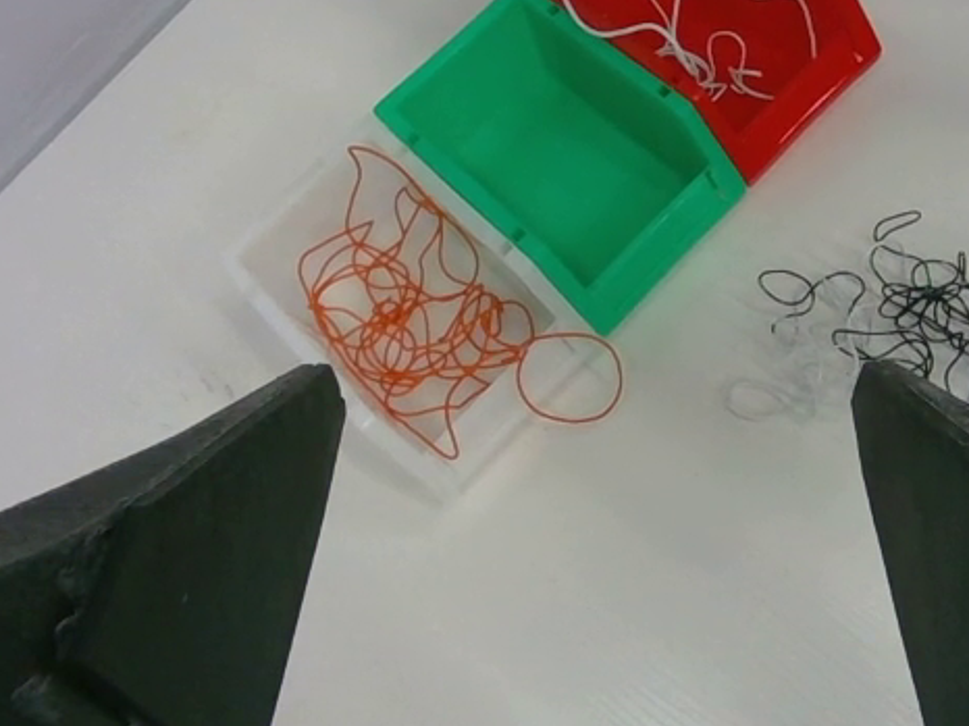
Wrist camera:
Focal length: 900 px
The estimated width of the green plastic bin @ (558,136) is 11.8 cm.
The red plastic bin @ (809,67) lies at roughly 51.8 cm from the camera.
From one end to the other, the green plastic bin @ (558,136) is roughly 18.2 cm.
